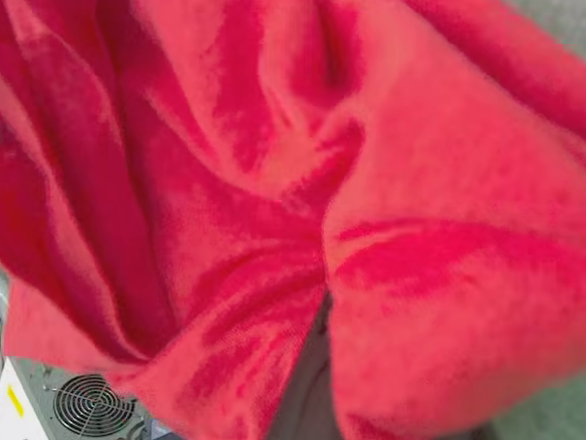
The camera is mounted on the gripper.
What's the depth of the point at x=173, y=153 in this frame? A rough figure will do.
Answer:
5 in
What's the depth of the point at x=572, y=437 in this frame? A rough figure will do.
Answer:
4 in
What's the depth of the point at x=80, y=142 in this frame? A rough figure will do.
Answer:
5 in
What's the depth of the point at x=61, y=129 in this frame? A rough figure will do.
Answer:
5 in
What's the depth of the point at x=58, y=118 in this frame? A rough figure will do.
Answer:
5 in
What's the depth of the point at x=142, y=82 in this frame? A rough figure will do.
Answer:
5 in
